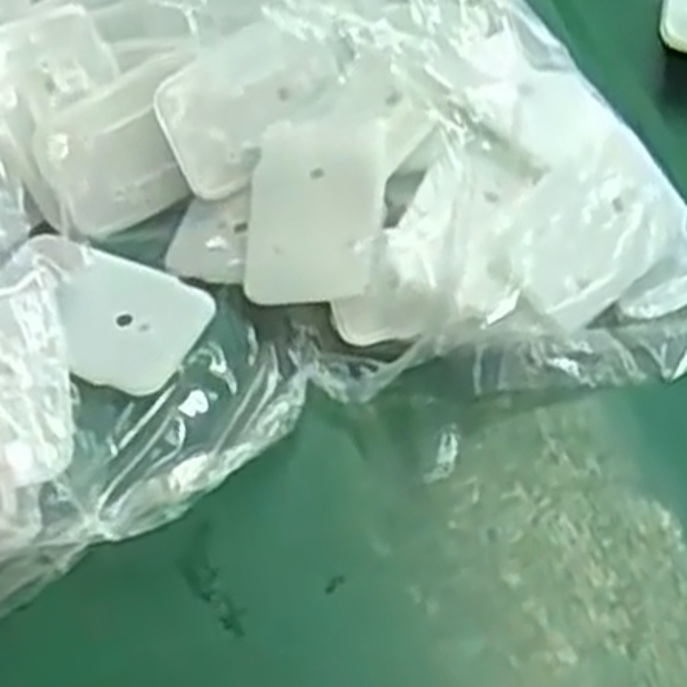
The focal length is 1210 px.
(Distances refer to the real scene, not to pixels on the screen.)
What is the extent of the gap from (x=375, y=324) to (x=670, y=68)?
0.172 metres

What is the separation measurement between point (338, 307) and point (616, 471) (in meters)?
0.097

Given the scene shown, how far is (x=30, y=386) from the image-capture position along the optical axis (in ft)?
1.124

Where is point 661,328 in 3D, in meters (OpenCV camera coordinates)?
(0.100, -0.005, 0.372)

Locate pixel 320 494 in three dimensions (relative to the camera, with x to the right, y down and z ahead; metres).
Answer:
(-0.007, 0.044, 0.350)

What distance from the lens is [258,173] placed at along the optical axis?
39.7 cm

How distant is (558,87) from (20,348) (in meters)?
0.182

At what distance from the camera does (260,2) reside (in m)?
0.395

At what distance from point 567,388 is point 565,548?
0.172 feet

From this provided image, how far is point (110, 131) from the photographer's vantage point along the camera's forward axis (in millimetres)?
392

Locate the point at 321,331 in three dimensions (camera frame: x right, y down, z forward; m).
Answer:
(-0.006, -0.004, 0.372)

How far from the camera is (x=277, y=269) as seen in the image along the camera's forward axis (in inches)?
14.97

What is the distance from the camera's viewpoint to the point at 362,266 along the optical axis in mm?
365

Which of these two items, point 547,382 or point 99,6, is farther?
point 99,6

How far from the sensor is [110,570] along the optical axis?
0.338 m

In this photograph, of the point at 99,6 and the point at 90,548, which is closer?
the point at 90,548

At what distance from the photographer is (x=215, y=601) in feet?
1.085

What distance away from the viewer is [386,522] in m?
0.347

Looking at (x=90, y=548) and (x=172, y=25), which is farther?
(x=172, y=25)

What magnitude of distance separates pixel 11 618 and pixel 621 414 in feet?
0.603

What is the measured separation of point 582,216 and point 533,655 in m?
0.133
